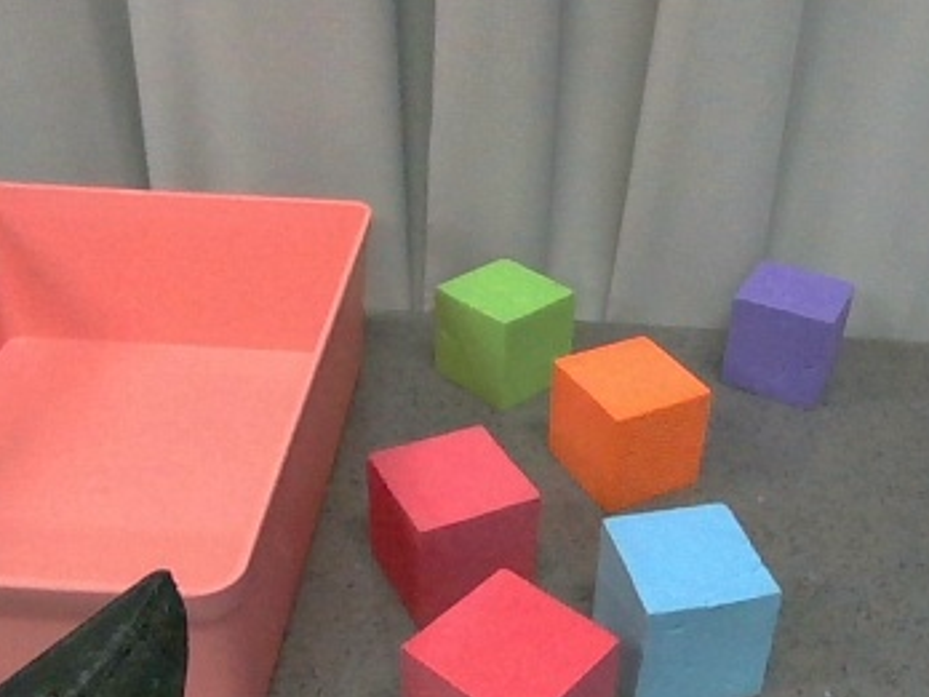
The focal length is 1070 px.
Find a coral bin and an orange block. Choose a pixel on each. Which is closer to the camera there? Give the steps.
Coral bin: at (73, 391), depth ≈ 62.5 cm
Orange block: at (628, 415), depth ≈ 53.2 cm
Comparison: 53.2 < 62.5
Closer: orange block
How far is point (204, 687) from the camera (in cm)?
38.5
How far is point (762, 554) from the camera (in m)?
0.542
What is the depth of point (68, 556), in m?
0.510
